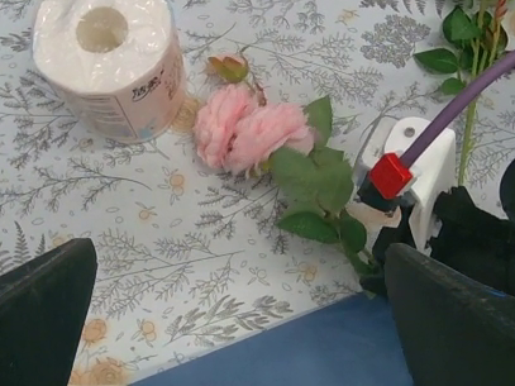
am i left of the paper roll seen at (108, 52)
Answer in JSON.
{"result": false}
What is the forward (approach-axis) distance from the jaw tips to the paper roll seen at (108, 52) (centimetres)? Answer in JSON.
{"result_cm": 23}
